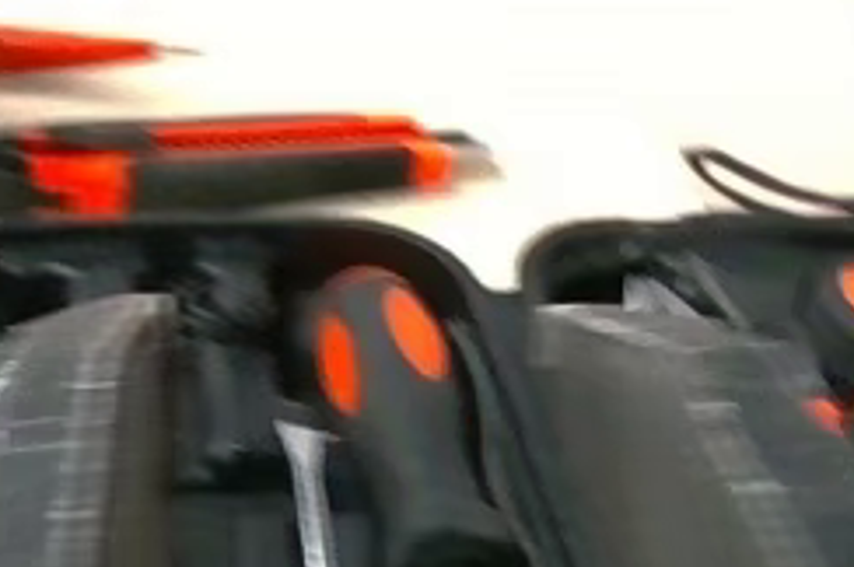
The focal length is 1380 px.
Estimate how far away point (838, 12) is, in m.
0.556
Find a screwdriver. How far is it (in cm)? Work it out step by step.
Position in the image: (390, 379)
Opposite edges: (379, 525), (482, 491)
Size in the image = sqrt((482 - 379)^2 + (525 - 491)^2) = 108 px
Physical size: about 2.0 cm
Depth = focal length * physical size / size in the image = 1380 * 2.0 / 108 = 25.6 cm
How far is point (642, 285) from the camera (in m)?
0.320
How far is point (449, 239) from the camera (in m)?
0.375
